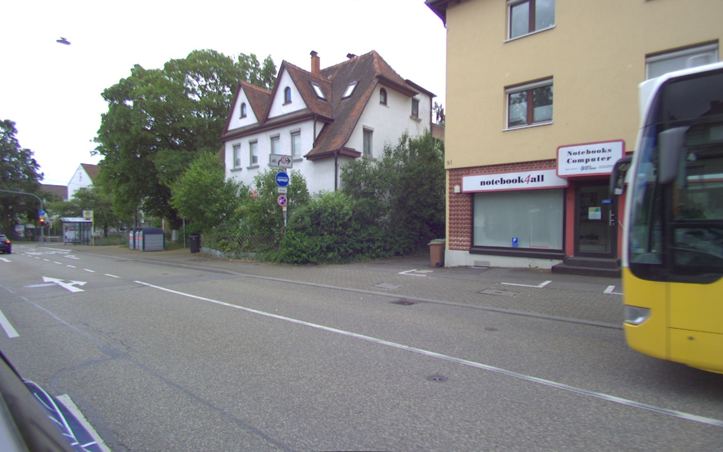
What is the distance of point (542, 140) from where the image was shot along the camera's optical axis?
11394 mm

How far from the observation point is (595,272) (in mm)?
10001

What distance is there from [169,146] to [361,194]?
21535 millimetres

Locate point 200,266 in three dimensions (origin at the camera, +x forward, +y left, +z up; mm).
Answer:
(16919, 6984, -1804)

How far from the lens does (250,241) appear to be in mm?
16784

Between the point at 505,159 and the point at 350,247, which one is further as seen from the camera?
the point at 350,247

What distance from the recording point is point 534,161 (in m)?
11.6

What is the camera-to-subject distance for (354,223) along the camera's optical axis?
53.9 feet

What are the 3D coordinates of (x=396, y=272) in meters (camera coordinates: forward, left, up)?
(13.05, -1.40, -1.62)

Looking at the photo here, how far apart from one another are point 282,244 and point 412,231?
719 centimetres

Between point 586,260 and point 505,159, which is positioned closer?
point 586,260

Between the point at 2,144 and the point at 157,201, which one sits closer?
the point at 157,201

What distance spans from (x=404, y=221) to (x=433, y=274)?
6.48m

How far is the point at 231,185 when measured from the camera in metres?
19.8

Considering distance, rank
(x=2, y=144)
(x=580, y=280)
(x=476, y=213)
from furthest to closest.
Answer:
(x=2, y=144), (x=476, y=213), (x=580, y=280)

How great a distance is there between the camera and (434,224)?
2232cm

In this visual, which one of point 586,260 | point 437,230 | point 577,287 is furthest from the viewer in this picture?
point 437,230

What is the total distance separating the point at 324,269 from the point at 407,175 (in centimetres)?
773

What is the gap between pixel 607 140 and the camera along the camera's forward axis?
10339mm

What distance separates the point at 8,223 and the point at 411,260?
66.1 metres

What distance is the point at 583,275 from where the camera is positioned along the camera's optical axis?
996 centimetres

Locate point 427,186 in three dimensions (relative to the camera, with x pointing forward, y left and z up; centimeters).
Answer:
(1782, -342, 176)

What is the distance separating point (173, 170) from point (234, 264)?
1181 cm
